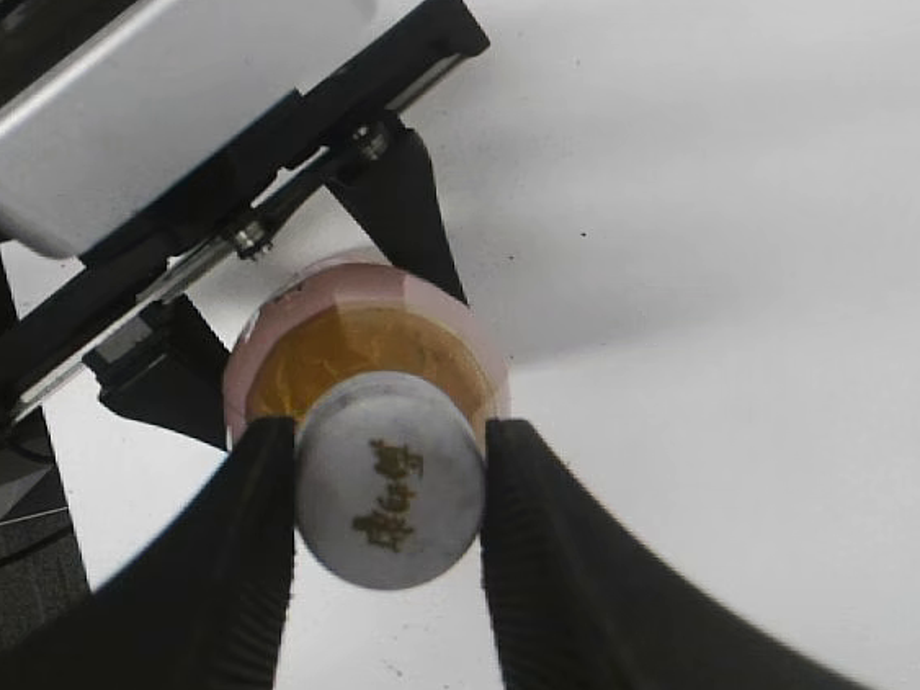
I need to point straight at the cap at 389,478. How much left/right, how much up/down, in centimeters? A rough figure will do. Spell it out.
Answer:
Left by zero centimetres / up by one centimetre.
